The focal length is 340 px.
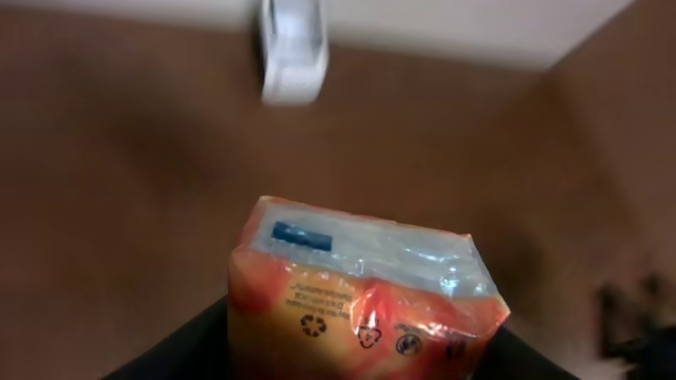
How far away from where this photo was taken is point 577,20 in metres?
0.791

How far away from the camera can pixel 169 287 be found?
1.165 feet

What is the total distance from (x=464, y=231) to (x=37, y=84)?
1.963ft

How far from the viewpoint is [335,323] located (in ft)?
0.214

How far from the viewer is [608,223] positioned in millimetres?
761

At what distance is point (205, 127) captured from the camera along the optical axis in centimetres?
44.2

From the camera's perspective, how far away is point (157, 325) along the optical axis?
0.338 meters

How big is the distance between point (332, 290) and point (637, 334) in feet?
1.403

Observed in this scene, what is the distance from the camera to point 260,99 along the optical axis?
49.5 centimetres

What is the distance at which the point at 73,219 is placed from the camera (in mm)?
342

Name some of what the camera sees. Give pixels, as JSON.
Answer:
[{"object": "orange pack", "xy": [359, 276]}]

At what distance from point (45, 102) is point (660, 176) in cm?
111.2

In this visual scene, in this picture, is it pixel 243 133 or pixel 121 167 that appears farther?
pixel 243 133

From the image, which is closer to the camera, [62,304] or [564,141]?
[62,304]

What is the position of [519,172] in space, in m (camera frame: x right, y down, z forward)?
(0.361, -0.036, 0.691)

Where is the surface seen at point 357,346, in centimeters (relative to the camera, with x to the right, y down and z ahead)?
(0.3, 3.0, 6.6)

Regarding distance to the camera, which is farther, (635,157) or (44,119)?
(635,157)

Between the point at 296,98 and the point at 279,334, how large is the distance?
0.486 m
